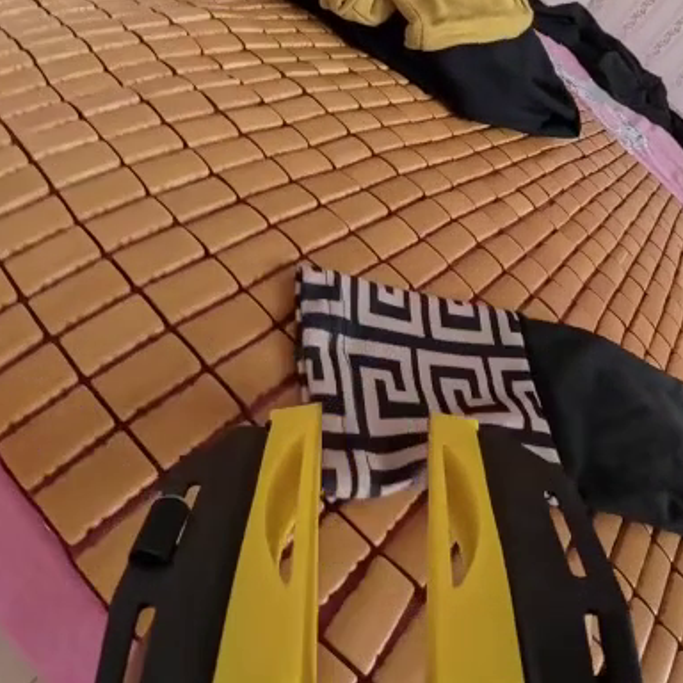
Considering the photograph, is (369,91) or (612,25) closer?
(369,91)

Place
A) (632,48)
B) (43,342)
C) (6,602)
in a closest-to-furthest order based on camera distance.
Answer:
(6,602) < (43,342) < (632,48)

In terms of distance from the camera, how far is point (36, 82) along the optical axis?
9.62 inches

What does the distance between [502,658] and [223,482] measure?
61mm

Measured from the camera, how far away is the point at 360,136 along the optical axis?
1.072ft

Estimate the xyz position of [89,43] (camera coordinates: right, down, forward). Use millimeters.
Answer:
(-168, -199, 282)

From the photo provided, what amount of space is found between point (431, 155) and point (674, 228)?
40.3 centimetres

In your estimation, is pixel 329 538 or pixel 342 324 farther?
pixel 342 324

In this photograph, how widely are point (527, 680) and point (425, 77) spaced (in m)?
0.460

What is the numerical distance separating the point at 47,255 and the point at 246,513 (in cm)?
15.9

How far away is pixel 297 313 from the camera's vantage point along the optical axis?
21.5cm

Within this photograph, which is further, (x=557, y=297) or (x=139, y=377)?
(x=557, y=297)

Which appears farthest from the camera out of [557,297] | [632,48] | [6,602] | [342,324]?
[632,48]

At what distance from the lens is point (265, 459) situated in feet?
0.331

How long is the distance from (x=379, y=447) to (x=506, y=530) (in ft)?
0.361

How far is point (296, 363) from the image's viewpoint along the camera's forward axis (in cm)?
20.2

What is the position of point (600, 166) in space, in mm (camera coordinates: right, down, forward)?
(303, -218, 535)

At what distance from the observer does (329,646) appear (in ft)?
0.488

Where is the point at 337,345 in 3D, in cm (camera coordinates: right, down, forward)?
(-0.2, 0.2, 21.0)

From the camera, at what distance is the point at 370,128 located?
0.341 meters

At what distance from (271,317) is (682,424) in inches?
10.62

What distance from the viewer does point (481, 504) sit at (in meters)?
0.088

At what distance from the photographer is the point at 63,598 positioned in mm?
125
